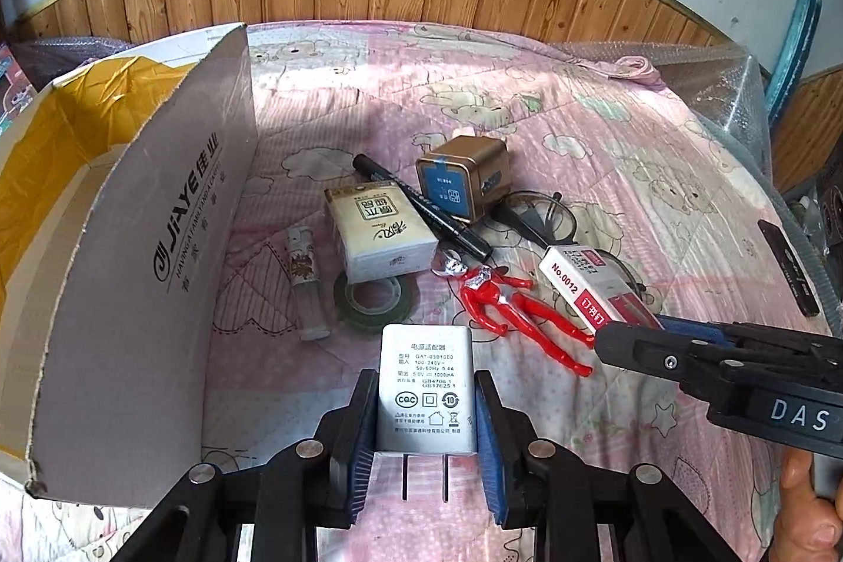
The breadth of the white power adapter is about 1.2 inches.
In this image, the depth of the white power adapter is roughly 4.3 inches.
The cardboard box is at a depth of 4.7 inches.
